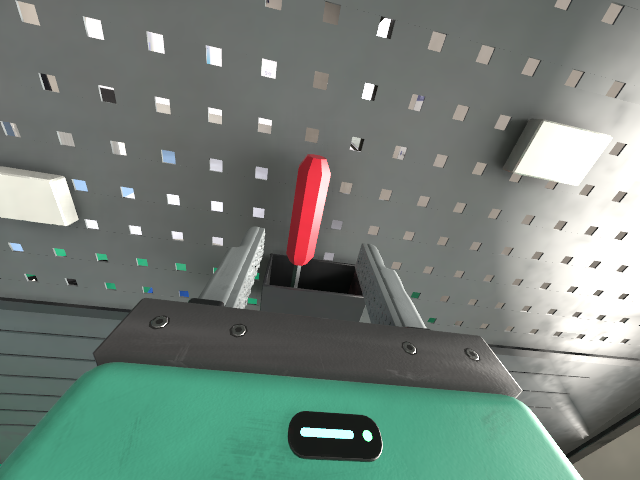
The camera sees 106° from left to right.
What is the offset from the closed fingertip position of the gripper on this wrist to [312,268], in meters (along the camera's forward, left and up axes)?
(0.109, 0.003, -0.026)

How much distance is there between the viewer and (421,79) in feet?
0.627

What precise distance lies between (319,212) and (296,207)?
2.0 centimetres

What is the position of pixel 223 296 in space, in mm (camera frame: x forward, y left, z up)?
(95, 38, -22)

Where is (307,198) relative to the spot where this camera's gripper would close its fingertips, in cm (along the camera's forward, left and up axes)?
(3.0, 0.5, 3.9)

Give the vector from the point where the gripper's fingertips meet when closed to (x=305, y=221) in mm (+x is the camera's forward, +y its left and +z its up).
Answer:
(40, 7, 21)

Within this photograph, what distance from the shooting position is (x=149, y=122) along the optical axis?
0.649 feet

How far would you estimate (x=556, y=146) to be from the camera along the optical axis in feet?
0.678

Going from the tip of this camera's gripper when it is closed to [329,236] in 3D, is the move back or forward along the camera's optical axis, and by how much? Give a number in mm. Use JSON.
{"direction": "forward", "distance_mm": 94}

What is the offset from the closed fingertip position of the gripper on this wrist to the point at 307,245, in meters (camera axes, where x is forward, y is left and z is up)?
(0.052, 0.006, 0.001)

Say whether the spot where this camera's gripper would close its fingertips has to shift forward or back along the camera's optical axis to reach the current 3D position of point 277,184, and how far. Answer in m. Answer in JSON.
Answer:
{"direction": "forward", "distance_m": 0.063}

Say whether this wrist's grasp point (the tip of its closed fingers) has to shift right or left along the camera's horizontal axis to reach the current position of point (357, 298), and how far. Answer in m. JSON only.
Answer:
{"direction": "right", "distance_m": 0.041}

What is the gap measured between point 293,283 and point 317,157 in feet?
0.416

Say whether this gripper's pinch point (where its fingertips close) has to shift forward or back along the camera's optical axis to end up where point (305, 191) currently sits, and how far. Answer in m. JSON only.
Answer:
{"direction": "forward", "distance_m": 0.027}

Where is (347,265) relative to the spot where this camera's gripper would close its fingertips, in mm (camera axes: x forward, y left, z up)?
(109, -36, -23)

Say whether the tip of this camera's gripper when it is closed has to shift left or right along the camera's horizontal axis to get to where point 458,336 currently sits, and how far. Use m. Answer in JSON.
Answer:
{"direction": "right", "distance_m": 0.052}

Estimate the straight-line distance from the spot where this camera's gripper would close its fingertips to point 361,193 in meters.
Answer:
0.099

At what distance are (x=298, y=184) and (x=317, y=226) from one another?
4.0 centimetres

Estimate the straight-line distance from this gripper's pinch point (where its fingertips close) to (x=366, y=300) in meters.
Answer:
0.051

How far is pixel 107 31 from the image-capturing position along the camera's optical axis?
169 mm
